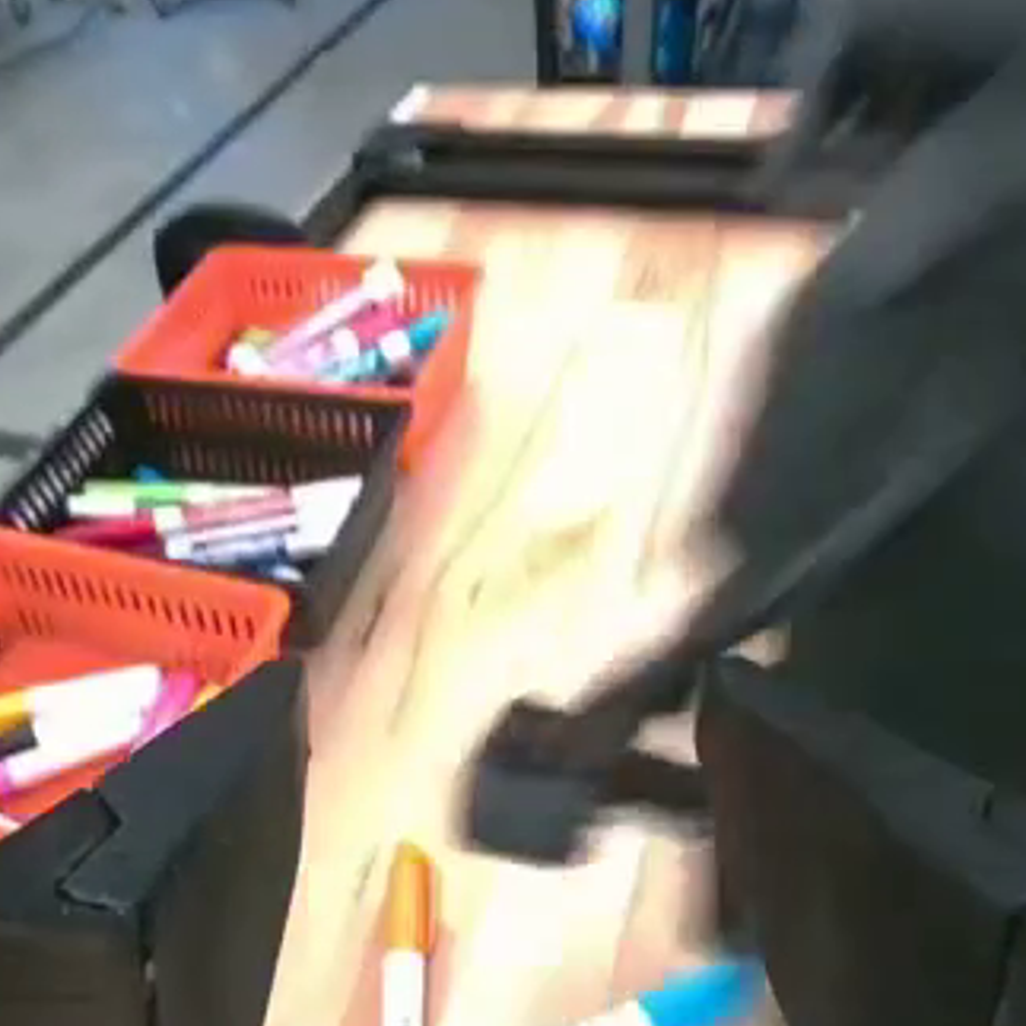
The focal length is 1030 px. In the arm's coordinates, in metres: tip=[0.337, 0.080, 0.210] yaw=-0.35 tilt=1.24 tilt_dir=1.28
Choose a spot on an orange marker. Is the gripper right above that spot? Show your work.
Orange marker: at (414, 897)
Spot straight below the gripper: below the image
Error right in the image ≈ -0.045 m
Error up in the image ≈ 0.104 m
Image right, in the arm's axes = (cos(yaw), sin(yaw)) = (cos(-0.35), sin(-0.35)) = (0.939, -0.343)
Image up, in the arm's axes = (-sin(yaw), cos(yaw)) = (0.343, 0.939)
Move = error right × image right + error up × image up = -0.045 × (0.939, -0.343) + 0.104 × (0.343, 0.939) = (-0.007, 0.113) m
Goal = tip + move = (0.337, 0.080) + (-0.007, 0.113) = (0.330, 0.193) m
Distance to move = √((-0.007)² + 0.113²) = 0.113 m
Lined up (within 0.02 m)? 0.113 ≥ 0.02, so no
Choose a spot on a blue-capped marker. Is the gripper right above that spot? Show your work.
Blue-capped marker: at (687, 1011)
Spot straight below the gripper: below the image
Error right in the image ≈ 0.032 m
Error up in the image ≈ 0.067 m
Image right, in the arm's axes = (cos(yaw), sin(yaw)) = (cos(-0.35), sin(-0.35)) = (0.939, -0.343)
Image up, in the arm's axes = (-sin(yaw), cos(yaw)) = (0.343, 0.939)
Move = error right × image right + error up × image up = 0.032 × (0.939, -0.343) + 0.067 × (0.343, 0.939) = (0.053, 0.052) m
Goal = tip + move = (0.337, 0.080) + (0.053, 0.052) = (0.390, 0.132) m
Distance to move = √(0.053² + 0.052²) = 0.074 m
Lined up (within 0.02 m)? 0.074 ≥ 0.02, so no
